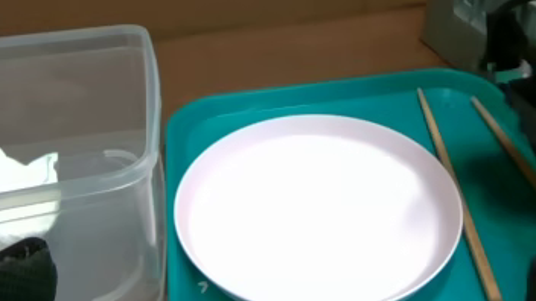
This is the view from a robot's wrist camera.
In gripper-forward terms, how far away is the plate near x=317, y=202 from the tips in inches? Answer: The plate is 8.0 inches ahead.
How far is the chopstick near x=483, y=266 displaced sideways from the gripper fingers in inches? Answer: Around 4.5 inches right.
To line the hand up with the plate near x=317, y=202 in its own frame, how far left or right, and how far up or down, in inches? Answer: It's 0.7 inches right and 5.9 inches down.
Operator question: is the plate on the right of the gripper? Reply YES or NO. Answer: YES
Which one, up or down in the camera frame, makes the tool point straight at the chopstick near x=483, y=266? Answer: Down, in the camera frame.
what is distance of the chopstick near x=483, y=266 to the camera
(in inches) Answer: Approximately 11.7 inches.
